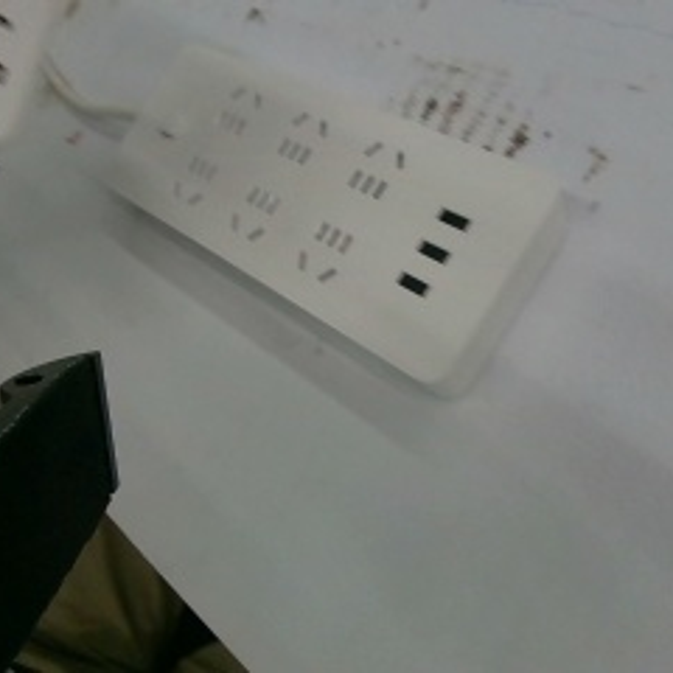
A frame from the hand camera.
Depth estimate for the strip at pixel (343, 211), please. About 24.2 cm from the camera.
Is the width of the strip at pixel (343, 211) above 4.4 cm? Yes
